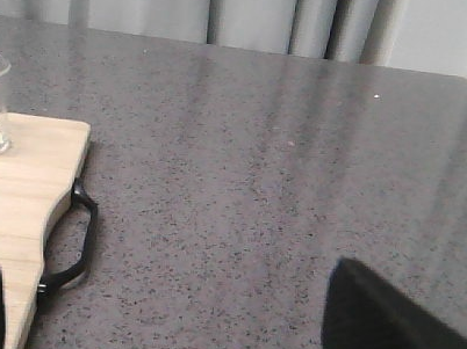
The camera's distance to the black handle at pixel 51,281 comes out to 29.5 centimeters.
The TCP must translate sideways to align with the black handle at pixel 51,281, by 6.2 centimeters to the left.
